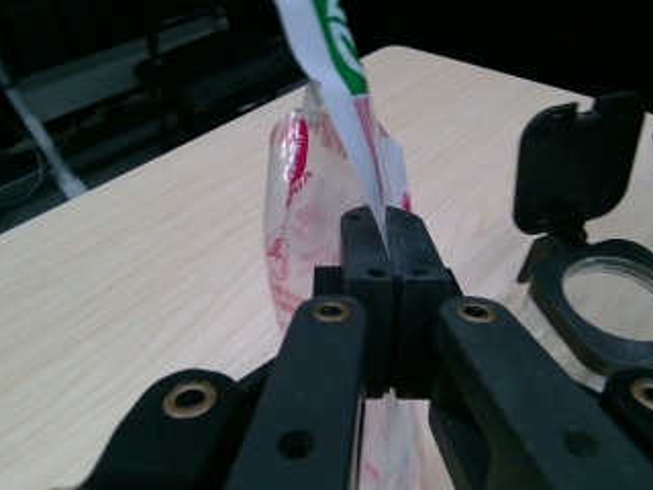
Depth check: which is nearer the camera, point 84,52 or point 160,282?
Point 160,282 is nearer.
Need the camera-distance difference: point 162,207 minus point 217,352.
That's about 0.134m.
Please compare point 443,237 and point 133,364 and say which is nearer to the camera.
Point 133,364 is closer.
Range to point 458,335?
That's 0.068m.
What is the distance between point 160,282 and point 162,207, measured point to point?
It's about 0.109m.
